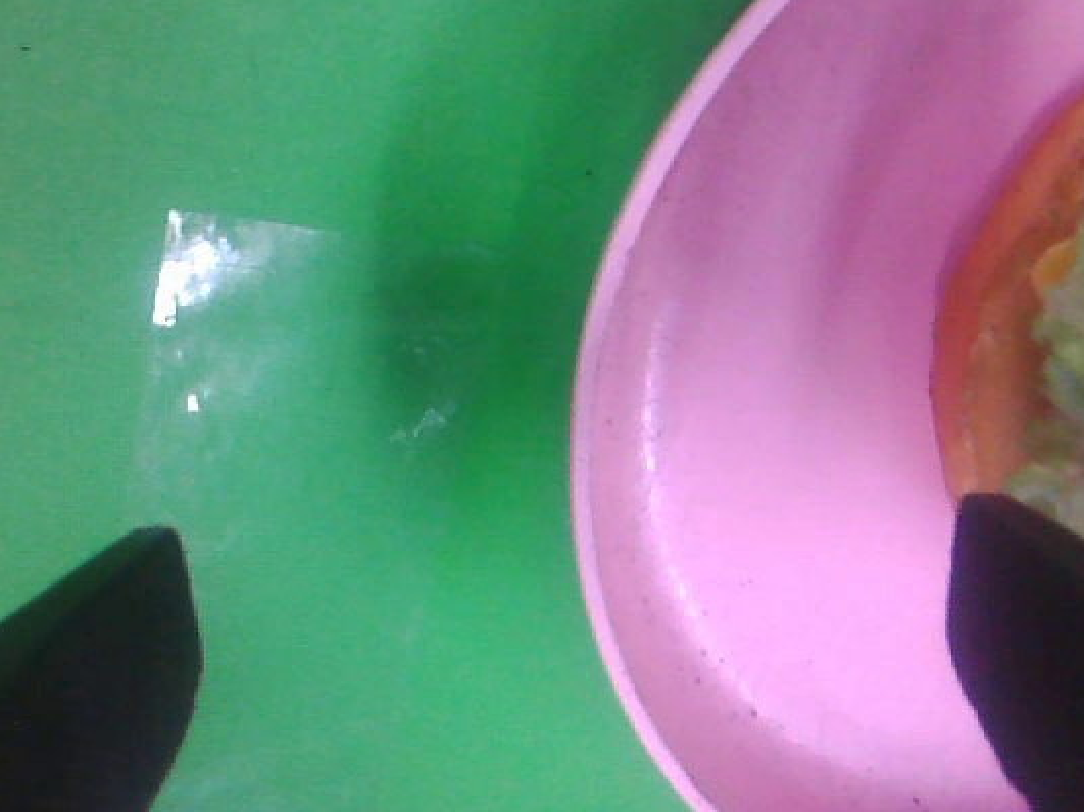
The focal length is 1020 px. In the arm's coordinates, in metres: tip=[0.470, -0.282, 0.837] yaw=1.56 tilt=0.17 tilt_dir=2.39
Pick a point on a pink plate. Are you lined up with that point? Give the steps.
Pink plate: pixel (764, 513)
Where the gripper would land: (526, 438)
Error right in the image ≈ 0.043 m
Error up in the image ≈ -0.013 m
Image right, in the arm's axes = (cos(yaw), sin(yaw)) = (cos(1.56), sin(1.56)) = (0.011, 1.000)
Image up, in the arm's axes = (-sin(yaw), cos(yaw)) = (-1.000, 0.011)
Move = error right × image right + error up × image up = 0.043 × (0.011, 1.000) + (-0.013) × (-1.000, 0.011) = (0.013, 0.043) m
Target = tip + move = (0.470, -0.282) + (0.013, 0.043) = (0.483, -0.239) m
Distance to move = √(0.013² + 0.043²) = 0.045 m
Lined up (within 0.02 m)? 0.045 ≥ 0.02, so no
